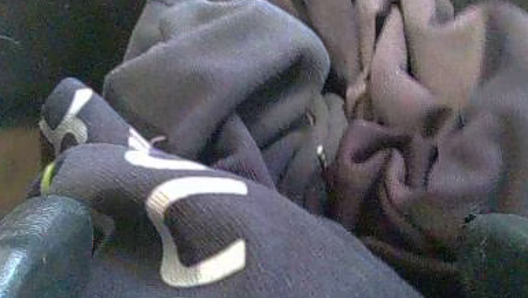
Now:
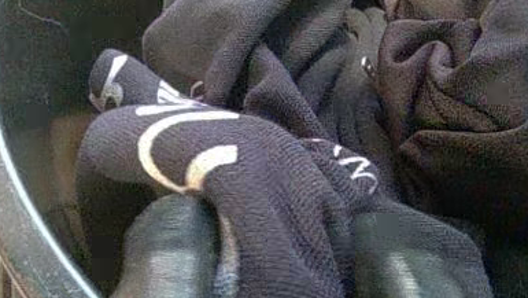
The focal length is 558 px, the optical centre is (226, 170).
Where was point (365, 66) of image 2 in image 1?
[320, 155]
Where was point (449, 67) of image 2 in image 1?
[404, 185]
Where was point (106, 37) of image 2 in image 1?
[68, 67]
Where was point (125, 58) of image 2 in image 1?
[89, 93]
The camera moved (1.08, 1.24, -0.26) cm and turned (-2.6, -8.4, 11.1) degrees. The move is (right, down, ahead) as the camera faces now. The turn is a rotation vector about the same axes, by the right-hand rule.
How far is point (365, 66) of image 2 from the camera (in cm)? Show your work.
Match in image 1: (320, 155)
Lens distortion: small
Without the rotation = (320, 155) rotated by (2.6, 8.4, -11.1) degrees = (399, 102)
Parallax in y = 102 - 66 = 36 px
Pixels from centre = 102 - 170 = -68 px
Depth = (focal length × move down - pixels from centre × move ahead) / parallax = (558 × 1.24 - (-68) × (-0.26)) / 36 = (691.92 - 17.68) / 36 = 674.24 / 36 = 18.7 cm
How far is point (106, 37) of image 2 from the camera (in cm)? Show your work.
Match in image 1: (68, 67)
Lens distortion: small
Without the rotation = (68, 67) rotated by (2.6, 8.4, -11.1) degrees = (133, 68)
Parallax in y = 68 - 37 = 31 px
Pixels from centre = 68 - 170 = -102 px
Depth = (focal length × move down - pixels from centre × move ahead) / parallax = (558 × 1.24 - (-102) × (-0.26)) / 31 = (691.92 - 26.52) / 31 = 665.4 / 31 = 21.5 cm
